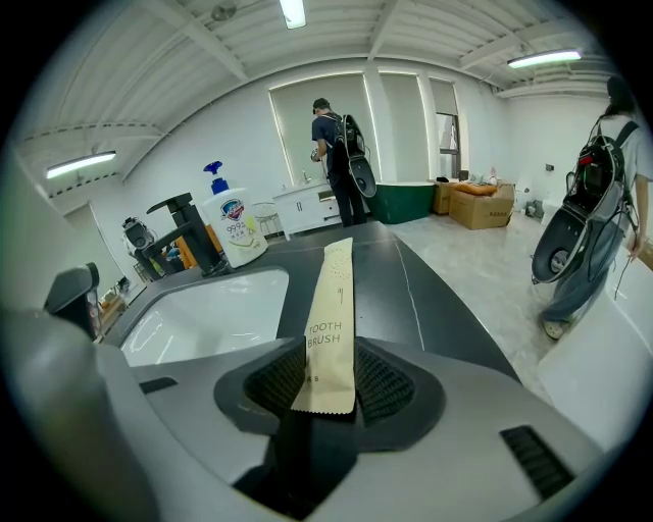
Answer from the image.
At which pixel can you see a long tan paper toothbrush packet, and how far away, in centimeters?
(332, 307), 15 centimetres
